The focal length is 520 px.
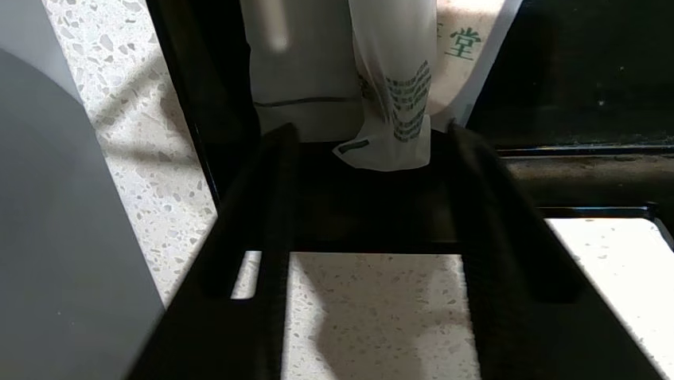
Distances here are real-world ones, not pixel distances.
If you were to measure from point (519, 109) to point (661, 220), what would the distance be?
50 millimetres

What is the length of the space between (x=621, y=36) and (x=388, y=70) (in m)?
0.067

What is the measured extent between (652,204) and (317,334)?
6.39 inches

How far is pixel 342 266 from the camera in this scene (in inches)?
8.92

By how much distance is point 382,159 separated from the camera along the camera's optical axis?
0.157 m

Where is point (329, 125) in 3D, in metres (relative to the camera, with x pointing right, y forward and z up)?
(-0.003, 0.167, 0.021)

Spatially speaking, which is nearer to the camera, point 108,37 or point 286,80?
point 286,80

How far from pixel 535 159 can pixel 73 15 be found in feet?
0.530

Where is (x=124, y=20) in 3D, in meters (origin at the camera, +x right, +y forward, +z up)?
(-0.072, 0.172, 0.057)

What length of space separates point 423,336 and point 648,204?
0.129m

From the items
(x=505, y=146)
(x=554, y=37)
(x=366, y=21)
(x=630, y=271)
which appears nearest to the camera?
(x=366, y=21)

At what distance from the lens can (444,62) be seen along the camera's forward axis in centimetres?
14.9

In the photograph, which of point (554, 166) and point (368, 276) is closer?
point (554, 166)

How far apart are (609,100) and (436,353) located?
0.482 feet

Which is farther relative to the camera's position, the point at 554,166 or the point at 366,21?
the point at 554,166

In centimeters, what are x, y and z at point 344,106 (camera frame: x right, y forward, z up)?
(0.2, 16.3, 2.6)

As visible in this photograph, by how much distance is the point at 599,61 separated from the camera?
14.8cm

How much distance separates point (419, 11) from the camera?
0.122 meters

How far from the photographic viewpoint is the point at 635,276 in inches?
8.17

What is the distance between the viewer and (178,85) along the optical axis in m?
0.137

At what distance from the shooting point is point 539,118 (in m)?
0.162

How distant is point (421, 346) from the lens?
0.250 metres

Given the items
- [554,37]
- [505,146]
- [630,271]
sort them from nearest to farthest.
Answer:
[554,37]
[505,146]
[630,271]
